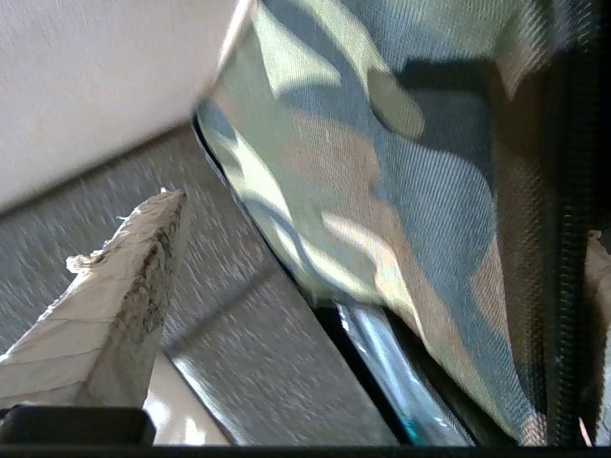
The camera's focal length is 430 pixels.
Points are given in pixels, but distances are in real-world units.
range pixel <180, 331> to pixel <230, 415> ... 5.9 in
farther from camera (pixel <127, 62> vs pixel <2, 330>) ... pixel <2, 330>
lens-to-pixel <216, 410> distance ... 24.4 in
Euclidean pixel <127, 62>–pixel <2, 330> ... 14.1 in
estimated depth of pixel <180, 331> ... 23.2 in
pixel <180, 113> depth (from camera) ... 24.1 in
